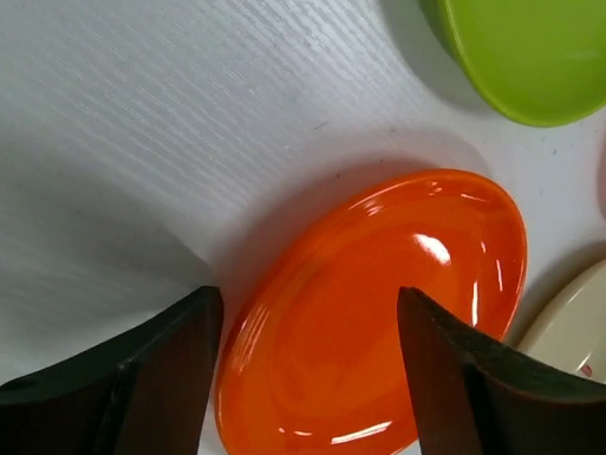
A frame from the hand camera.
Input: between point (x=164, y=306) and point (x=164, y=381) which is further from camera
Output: I'd go with point (x=164, y=306).
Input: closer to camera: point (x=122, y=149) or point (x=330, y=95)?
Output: Point (x=122, y=149) is nearer.
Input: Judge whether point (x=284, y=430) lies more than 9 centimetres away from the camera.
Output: Yes
